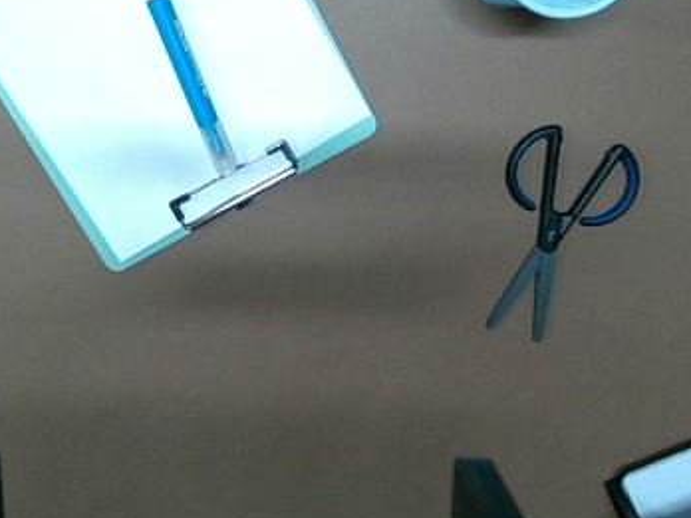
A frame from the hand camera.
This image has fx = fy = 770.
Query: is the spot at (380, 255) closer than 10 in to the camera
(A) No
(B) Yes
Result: (A)
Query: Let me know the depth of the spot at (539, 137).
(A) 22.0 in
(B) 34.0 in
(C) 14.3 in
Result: (A)
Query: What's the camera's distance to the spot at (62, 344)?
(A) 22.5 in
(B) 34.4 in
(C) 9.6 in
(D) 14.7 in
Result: (A)
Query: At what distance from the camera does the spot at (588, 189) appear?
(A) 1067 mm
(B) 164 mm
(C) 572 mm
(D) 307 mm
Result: (C)
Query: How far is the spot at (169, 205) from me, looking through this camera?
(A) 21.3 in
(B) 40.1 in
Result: (A)
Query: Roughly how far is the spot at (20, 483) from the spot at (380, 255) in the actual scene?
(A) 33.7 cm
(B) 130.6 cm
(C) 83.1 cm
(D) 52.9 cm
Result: (A)
